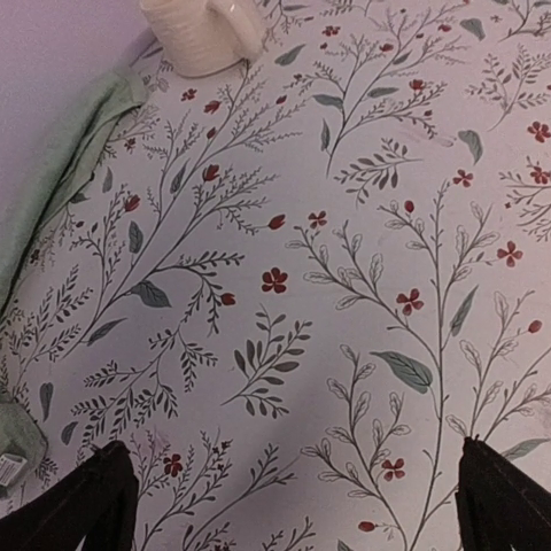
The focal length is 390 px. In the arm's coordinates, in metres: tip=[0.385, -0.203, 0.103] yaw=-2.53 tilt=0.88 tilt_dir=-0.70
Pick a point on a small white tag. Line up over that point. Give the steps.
Small white tag: at (4, 473)
Going straight down, the gripper lands at: (356, 446)
Gap right in the picture ≈ -0.257 m
Gap up in the picture ≈ -0.048 m
Picture right, in the arm's axes = (cos(yaw), sin(yaw)) = (cos(-2.53), sin(-2.53)) = (-0.819, -0.574)
Picture up, in the arm's axes = (-sin(yaw), cos(yaw)) = (0.574, -0.819)
Move = gap right × picture right + gap up × picture up = -0.257 × (-0.819, -0.574) + (-0.048) × (0.574, -0.819) = (0.183, 0.187) m
New position = tip + move = (0.385, -0.203) + (0.183, 0.187) = (0.568, -0.016) m
Length of the move = √(0.183² + 0.187²) = 0.262 m
Already lined up (within 0.02 m)? 0.262 ≥ 0.02, so no
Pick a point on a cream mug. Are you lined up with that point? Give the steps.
Cream mug: at (204, 35)
Going straight down, the gripper lands at: (356, 446)
Gap right in the picture ≈ -0.097 m
Gap up in the picture ≈ 0.305 m
Picture right, in the arm's axes = (cos(yaw), sin(yaw)) = (cos(-2.53), sin(-2.53)) = (-0.819, -0.574)
Picture up, in the arm's axes = (-sin(yaw), cos(yaw)) = (0.574, -0.819)
Move = gap right × picture right + gap up × picture up = -0.097 × (-0.819, -0.574) + 0.305 × (0.574, -0.819) = (0.255, -0.194) m
New position = tip + move = (0.385, -0.203) + (0.255, -0.194) = (0.640, -0.397) m
Length of the move = √(0.255² + (-0.194)²) = 0.320 m
Lined up (within 0.02 m)? 0.320 ≥ 0.02, so no
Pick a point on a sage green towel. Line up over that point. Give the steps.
Sage green towel: at (1, 427)
Going straight down, the gripper lands at: (356, 446)
Gap right in the picture ≈ -0.280 m
Gap up in the picture ≈ -0.014 m, ignoring height (the point only appears above the landing spot because of the viewpoint)
Picture right, in the arm's axes = (cos(yaw), sin(yaw)) = (cos(-2.53), sin(-2.53)) = (-0.819, -0.574)
Picture up, in the arm's axes = (-sin(yaw), cos(yaw)) = (0.574, -0.819)
Move = gap right × picture right + gap up × picture up = -0.280 × (-0.819, -0.574) + (-0.014) × (0.574, -0.819) = (0.221, 0.172) m
New position = tip + move = (0.385, -0.203) + (0.221, 0.172) = (0.606, -0.031) m
Length of the move = √(0.221² + 0.172²) = 0.280 m
Already lined up (within 0.02 m)? 0.280 ≥ 0.02, so no
